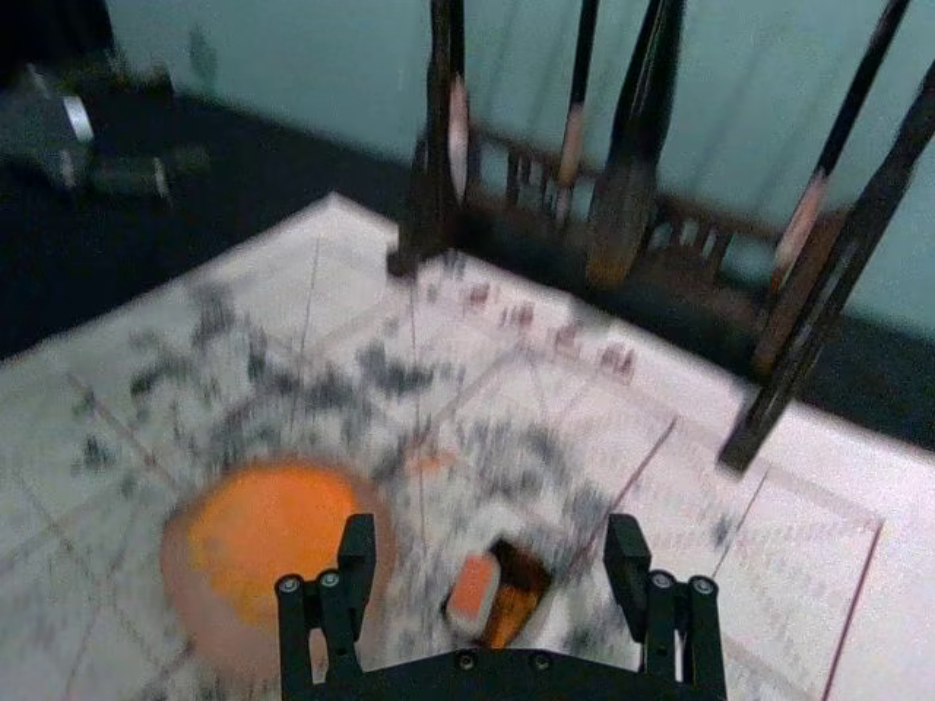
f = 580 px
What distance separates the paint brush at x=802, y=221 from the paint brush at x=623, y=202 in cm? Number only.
7.8
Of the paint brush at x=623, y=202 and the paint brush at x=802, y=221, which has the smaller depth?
paint brush at x=802, y=221
